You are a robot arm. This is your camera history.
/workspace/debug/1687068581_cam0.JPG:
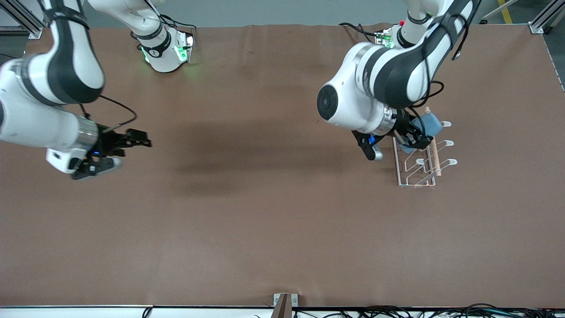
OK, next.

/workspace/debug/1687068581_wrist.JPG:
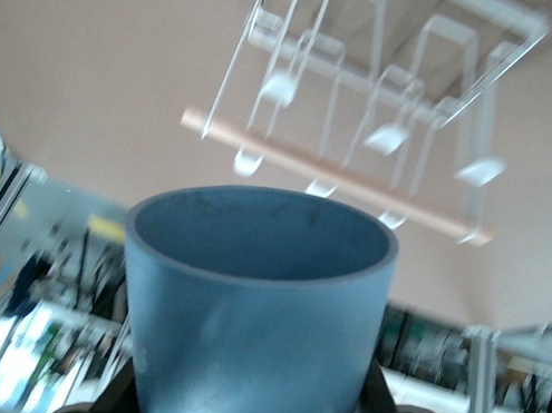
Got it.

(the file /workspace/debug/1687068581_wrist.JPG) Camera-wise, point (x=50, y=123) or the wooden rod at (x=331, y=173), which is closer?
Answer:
wooden rod at (x=331, y=173)
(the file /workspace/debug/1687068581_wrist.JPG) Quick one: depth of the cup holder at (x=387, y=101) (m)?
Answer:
0.483
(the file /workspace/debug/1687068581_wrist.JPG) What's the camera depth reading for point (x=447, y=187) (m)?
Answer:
0.593
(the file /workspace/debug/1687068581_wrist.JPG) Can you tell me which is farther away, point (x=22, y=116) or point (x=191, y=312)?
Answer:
point (x=22, y=116)
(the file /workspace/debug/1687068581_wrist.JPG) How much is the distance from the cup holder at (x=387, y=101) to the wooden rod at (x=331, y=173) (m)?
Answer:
0.205
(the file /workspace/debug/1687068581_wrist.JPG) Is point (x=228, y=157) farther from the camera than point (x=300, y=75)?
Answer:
Yes
